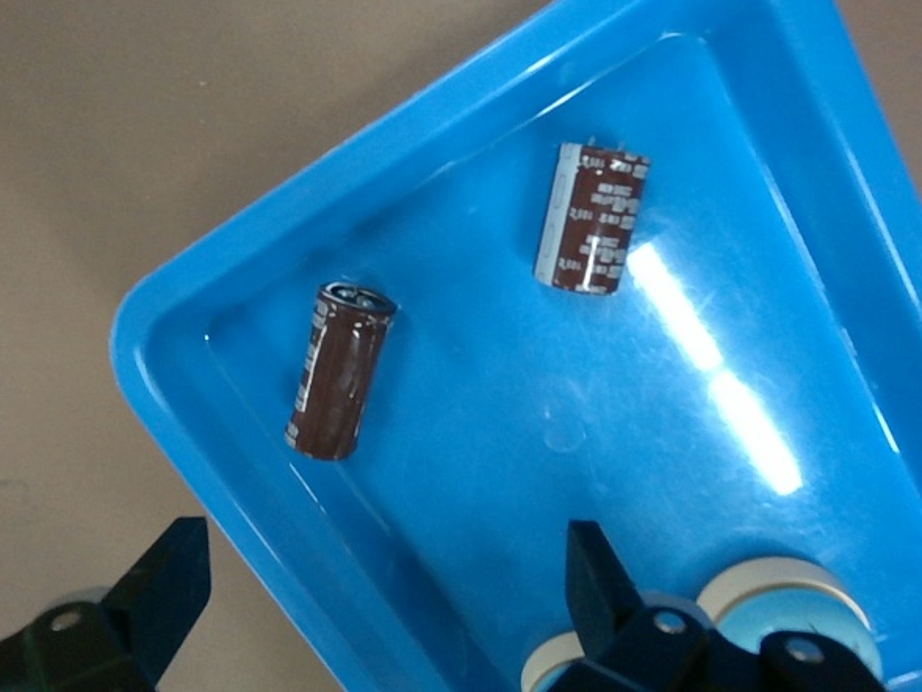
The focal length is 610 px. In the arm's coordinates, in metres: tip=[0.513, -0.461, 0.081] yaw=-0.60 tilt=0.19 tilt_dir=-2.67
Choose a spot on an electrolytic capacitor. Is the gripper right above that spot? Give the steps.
Electrolytic capacitor: at (338, 370)
Spot straight below the gripper: (420, 421)
Error right in the image ≈ -0.025 m
Error up in the image ≈ 0.031 m
Image right, in the arm's axes = (cos(yaw), sin(yaw)) = (cos(-0.60), sin(-0.60)) = (0.825, -0.565)
Image up, in the arm's axes = (-sin(yaw), cos(yaw)) = (0.565, 0.825)
Move = error right · image right + error up · image up = -0.025 · (0.825, -0.565) + 0.031 · (0.565, 0.825) = (-0.003, 0.040) m
Target = tip + move = (0.513, -0.461) + (-0.003, 0.040) = (0.510, -0.421) m
Length of the move = √((-0.003)² + 0.040²) = 0.040 m
Lined up (within 0.02 m)? 0.040 ≥ 0.02, so no
